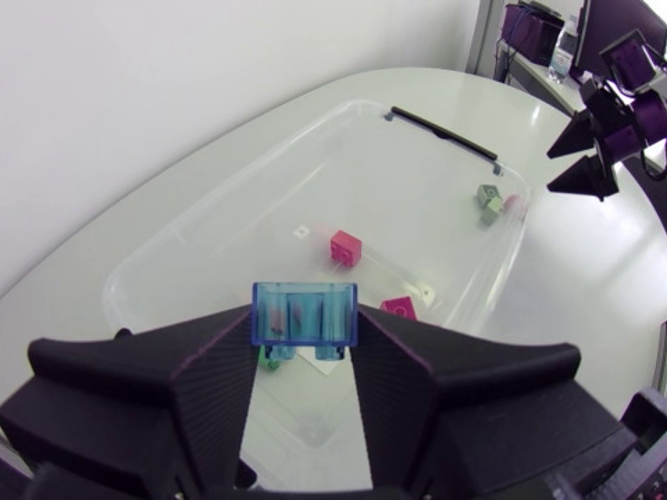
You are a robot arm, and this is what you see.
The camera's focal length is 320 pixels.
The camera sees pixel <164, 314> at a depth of 20.0 cm.
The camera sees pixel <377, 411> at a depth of 7.4 cm.
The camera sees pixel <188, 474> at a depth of 4.2 cm.
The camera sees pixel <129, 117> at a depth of 37.4 cm.
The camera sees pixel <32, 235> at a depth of 32.7 cm.
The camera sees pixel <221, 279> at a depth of 24.0 cm.
